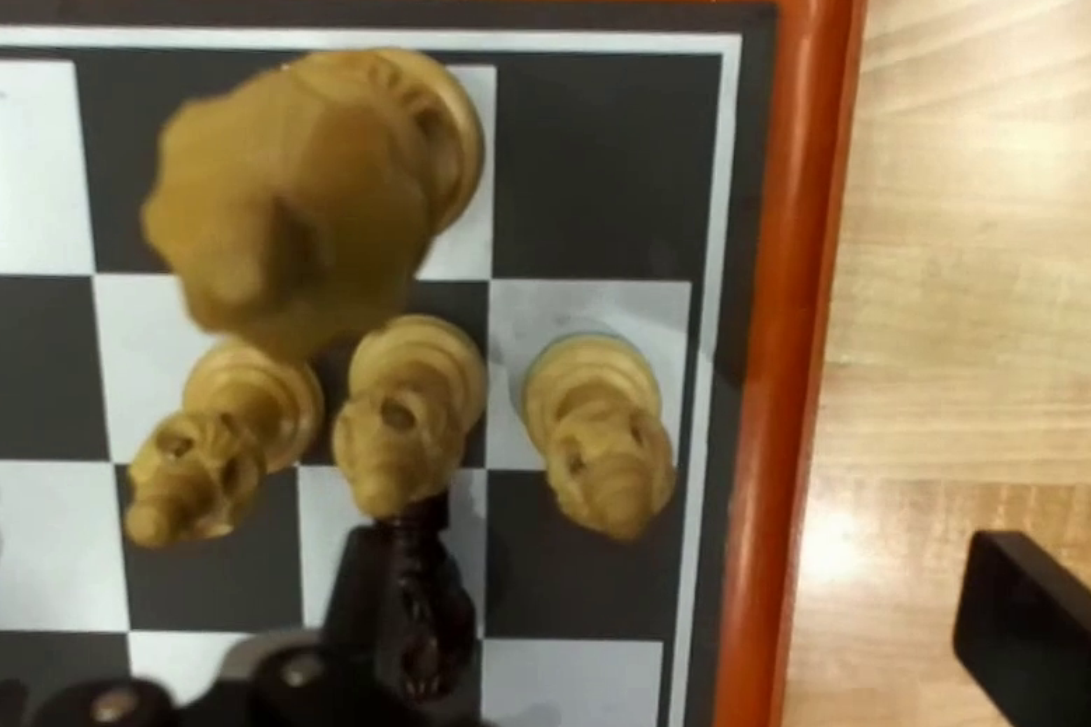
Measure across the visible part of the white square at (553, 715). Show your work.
Actual size: about 4.0 cm
Edges: (483, 713), (656, 719)
Size in pixels = sqrt((656 - 483)^2 + (719 - 713)^2) = 173 px
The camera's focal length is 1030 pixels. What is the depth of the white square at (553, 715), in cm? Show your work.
Depth = focal length * actual size / size in pixels = 1030 * 4.0 / 173 = 23.8 cm
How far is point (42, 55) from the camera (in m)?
0.195
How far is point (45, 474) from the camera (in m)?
0.222
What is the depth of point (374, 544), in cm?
14.5
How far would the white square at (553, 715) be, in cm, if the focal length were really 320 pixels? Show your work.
Depth = focal length * actual size / size in pixels = 320 * 4.0 / 173 = 7.4 cm
